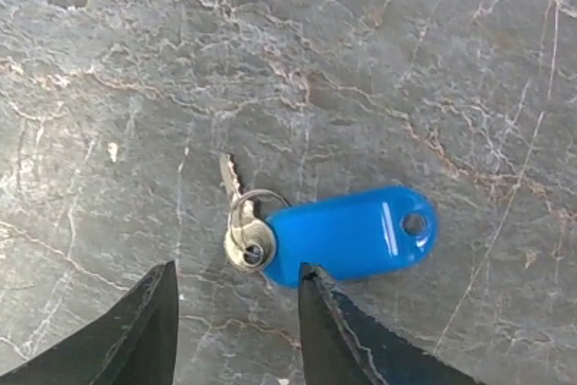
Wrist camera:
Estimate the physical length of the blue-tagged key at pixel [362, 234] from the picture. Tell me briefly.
4.3 centimeters.
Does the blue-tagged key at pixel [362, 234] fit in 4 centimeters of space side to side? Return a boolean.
True
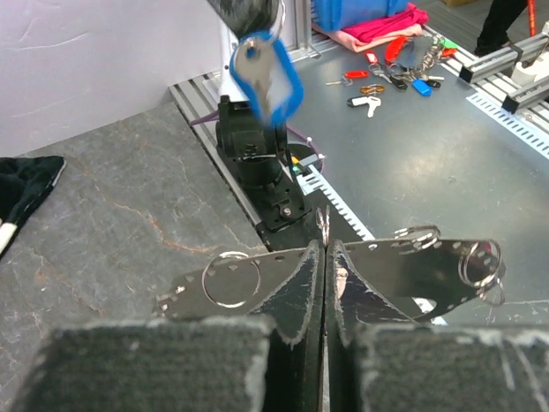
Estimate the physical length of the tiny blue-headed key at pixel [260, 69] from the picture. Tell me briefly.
2.9 centimeters.
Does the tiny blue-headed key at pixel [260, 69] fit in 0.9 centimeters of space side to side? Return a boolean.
False
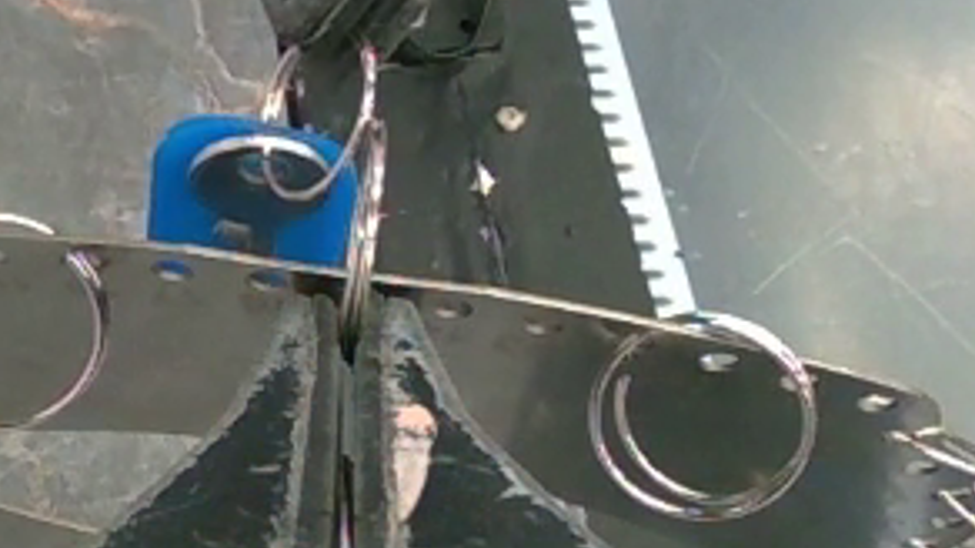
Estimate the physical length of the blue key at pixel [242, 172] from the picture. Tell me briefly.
2.4 centimeters.
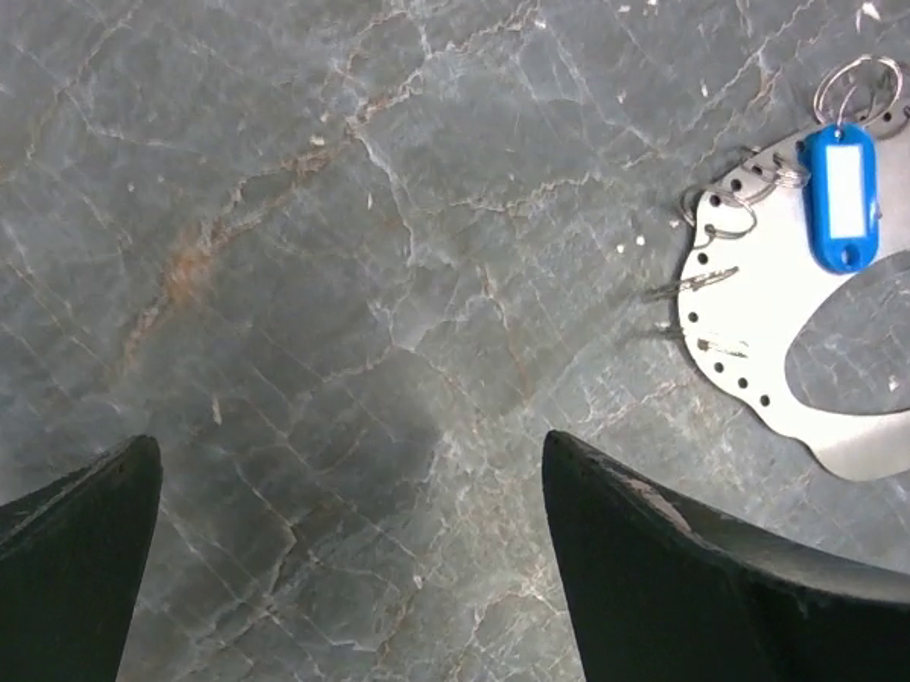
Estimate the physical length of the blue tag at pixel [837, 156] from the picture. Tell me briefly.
4.8 centimeters.
